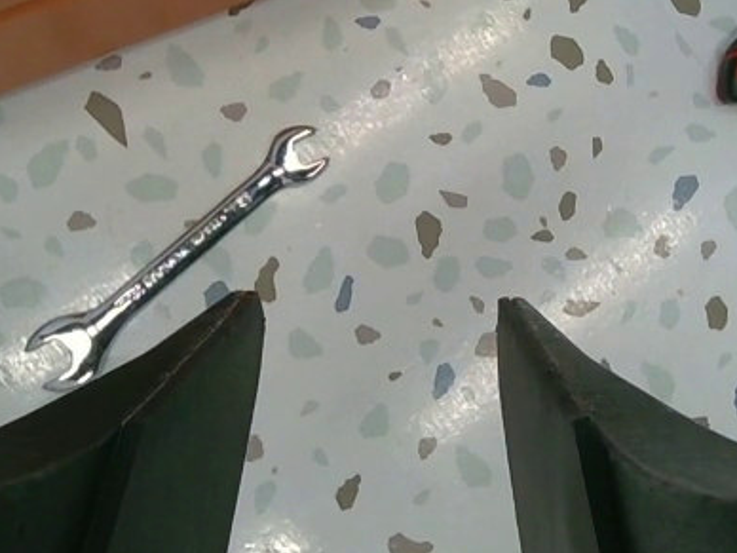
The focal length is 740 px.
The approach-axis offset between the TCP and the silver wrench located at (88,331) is 7.7cm.
